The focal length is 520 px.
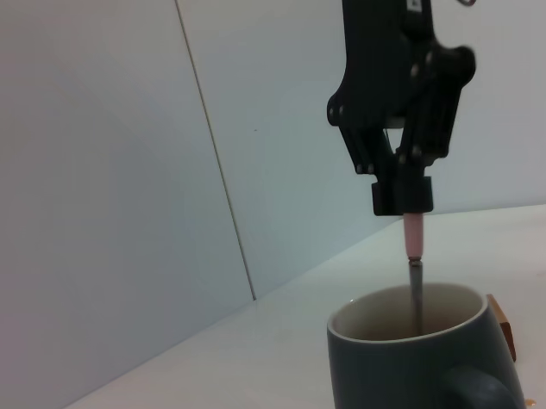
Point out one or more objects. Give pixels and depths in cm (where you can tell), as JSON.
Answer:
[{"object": "cup", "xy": [411, 363], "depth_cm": 21.4}, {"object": "pink handle", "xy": [413, 237]}]

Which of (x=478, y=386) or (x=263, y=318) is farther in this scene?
(x=263, y=318)

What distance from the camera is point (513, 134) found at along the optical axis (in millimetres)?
780

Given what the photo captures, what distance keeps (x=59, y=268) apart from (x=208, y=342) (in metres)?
0.169

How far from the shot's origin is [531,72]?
0.744m

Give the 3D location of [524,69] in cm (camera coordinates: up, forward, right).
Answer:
(19.0, 74.9, 35.2)

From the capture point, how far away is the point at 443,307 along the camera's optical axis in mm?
269

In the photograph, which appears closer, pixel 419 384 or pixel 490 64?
pixel 419 384

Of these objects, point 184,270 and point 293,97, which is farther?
point 293,97

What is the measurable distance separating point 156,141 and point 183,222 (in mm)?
95

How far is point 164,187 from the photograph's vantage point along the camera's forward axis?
1.905 ft

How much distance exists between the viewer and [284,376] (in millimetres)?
427

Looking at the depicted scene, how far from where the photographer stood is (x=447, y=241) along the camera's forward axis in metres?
0.708

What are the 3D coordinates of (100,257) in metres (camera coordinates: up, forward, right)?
(-0.052, 0.518, -0.170)

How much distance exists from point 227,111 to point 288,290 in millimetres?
240

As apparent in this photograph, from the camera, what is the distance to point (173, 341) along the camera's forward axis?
0.568m

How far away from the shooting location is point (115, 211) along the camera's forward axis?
0.535 metres

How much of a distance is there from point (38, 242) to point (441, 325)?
364 millimetres
